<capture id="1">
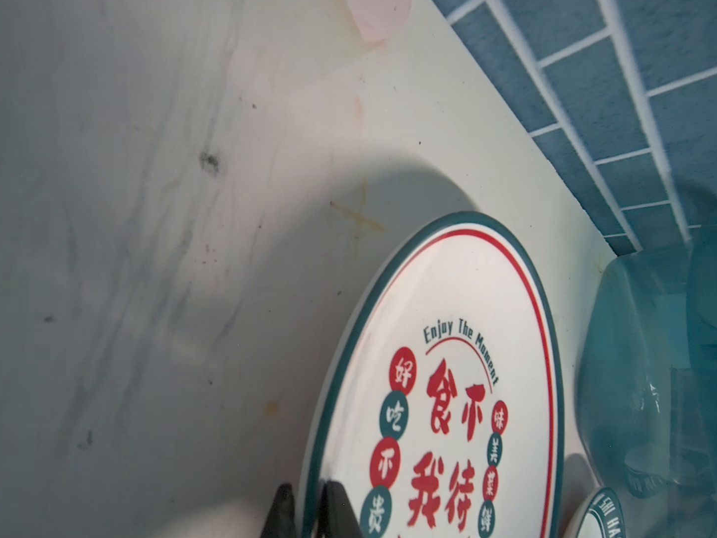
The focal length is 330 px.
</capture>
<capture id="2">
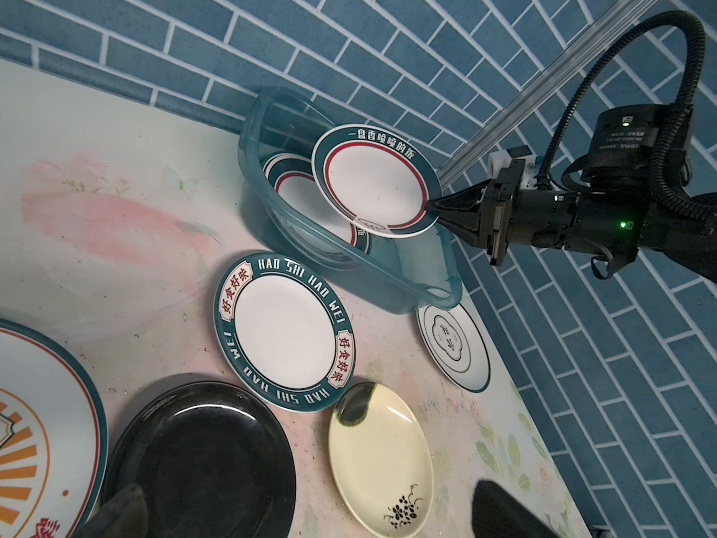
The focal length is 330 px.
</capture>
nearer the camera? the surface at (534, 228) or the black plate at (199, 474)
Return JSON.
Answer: {"answer": "black plate at (199, 474)"}
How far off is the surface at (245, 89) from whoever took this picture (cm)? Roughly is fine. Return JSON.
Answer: {"answer_cm": 49}
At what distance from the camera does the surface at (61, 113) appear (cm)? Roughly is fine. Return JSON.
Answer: {"answer_cm": 32}
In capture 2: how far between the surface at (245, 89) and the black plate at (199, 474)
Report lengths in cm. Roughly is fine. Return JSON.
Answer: {"answer_cm": 47}
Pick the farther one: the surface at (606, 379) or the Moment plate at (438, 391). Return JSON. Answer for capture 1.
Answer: {"answer": "surface at (606, 379)"}
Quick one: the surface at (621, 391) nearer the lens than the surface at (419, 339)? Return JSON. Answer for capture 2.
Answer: {"answer": false}
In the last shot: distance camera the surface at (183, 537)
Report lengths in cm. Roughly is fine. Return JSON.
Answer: {"answer_cm": 21}
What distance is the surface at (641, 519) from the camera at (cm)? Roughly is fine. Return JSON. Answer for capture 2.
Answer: {"answer_cm": 61}
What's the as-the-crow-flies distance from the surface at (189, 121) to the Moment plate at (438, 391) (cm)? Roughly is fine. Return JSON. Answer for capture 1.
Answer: {"answer_cm": 14}
